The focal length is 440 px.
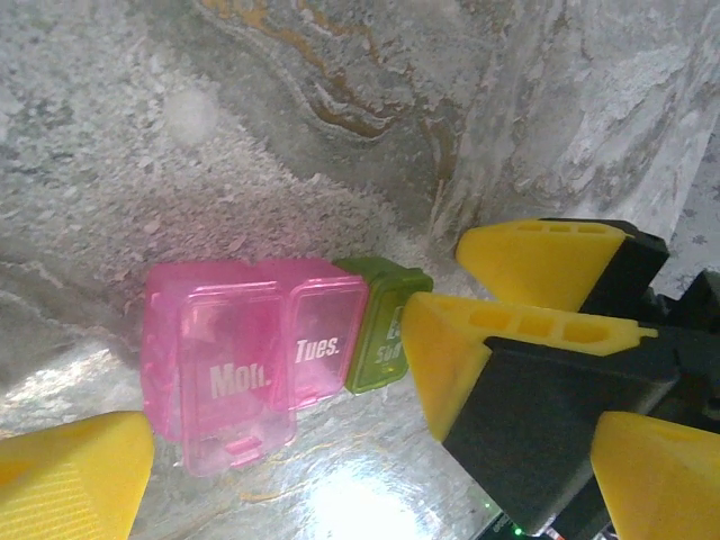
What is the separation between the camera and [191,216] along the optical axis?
0.109 metres

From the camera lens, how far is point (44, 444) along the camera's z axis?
0.071m

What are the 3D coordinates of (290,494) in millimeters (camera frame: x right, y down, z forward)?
(-31, 93, 182)

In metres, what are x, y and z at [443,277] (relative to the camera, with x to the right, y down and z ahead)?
(0.035, 0.003, 0.196)

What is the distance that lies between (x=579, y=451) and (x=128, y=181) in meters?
0.119

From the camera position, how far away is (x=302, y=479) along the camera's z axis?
183mm

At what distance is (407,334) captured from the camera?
138mm

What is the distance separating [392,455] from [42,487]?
18.8 centimetres

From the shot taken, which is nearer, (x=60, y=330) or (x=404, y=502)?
(x=60, y=330)

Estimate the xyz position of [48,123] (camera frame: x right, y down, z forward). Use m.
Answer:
(-0.060, -0.028, 0.083)

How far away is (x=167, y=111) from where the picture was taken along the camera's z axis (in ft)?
0.315

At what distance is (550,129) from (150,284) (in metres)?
0.189

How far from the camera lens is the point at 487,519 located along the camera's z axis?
0.403 m

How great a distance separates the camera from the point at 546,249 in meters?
0.177

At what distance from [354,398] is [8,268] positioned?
0.431ft

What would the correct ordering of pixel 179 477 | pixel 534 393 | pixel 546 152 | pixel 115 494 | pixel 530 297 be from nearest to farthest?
pixel 115 494, pixel 534 393, pixel 179 477, pixel 530 297, pixel 546 152

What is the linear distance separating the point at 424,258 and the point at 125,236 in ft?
0.371

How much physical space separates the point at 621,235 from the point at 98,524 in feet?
0.587

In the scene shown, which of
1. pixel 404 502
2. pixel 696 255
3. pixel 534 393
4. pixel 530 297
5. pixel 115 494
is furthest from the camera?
pixel 696 255

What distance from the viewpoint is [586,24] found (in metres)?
0.196

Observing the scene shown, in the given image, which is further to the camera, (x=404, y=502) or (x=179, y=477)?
(x=404, y=502)

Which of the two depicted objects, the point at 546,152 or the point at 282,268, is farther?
the point at 546,152

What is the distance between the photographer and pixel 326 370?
0.129 metres
